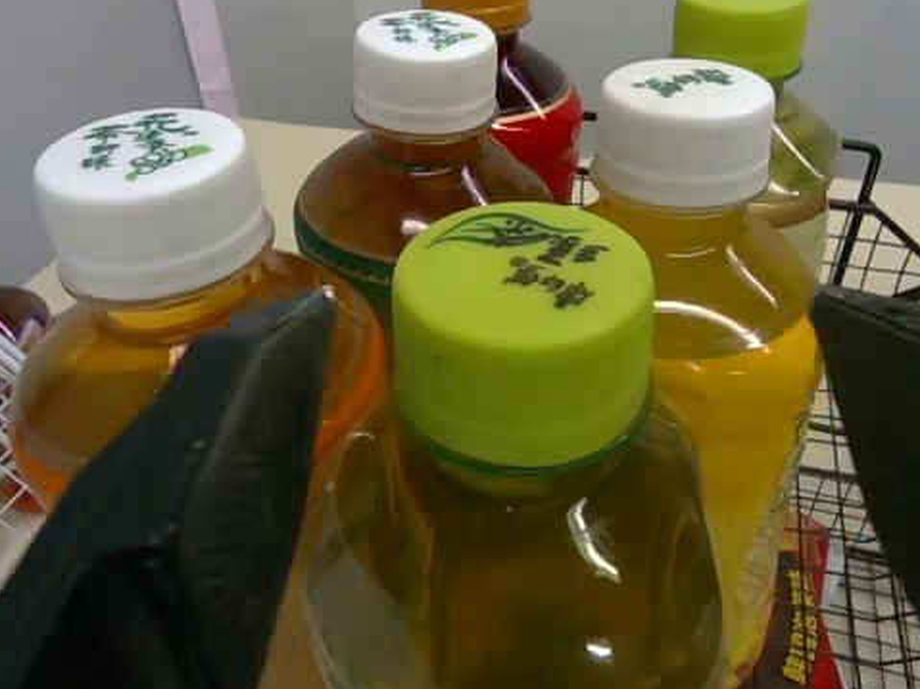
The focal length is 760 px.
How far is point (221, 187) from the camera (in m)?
0.119
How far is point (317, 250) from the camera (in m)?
0.185
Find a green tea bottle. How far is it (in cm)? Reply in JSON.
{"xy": [513, 538], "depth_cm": 9.5}
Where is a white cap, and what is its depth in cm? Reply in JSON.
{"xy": [150, 196], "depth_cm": 11.1}
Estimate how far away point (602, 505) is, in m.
0.097
